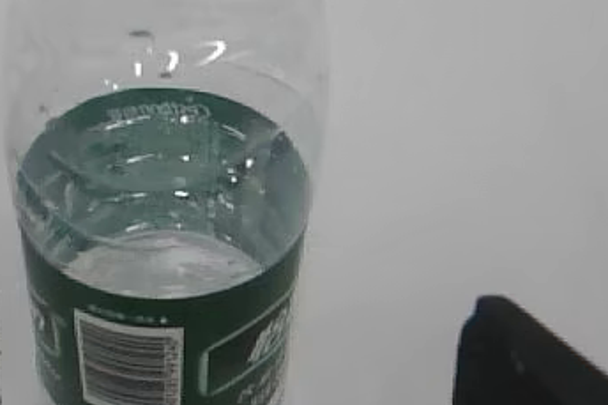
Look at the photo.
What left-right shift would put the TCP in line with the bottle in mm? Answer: Maybe 18 mm left.
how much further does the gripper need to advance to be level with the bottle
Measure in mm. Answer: 217 mm forward.
